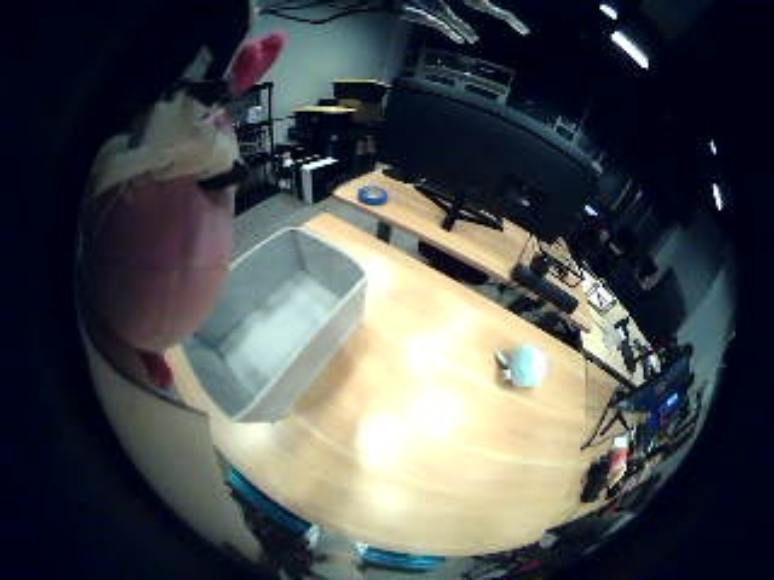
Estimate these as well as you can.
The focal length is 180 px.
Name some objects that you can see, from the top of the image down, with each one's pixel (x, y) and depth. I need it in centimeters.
- large black monitor: [477, 153], 52.7 cm
- blue tape roll: [366, 194], 67.5 cm
- gray plastic bin: [291, 300], 42.3 cm
- light blue ball: [528, 366], 35.0 cm

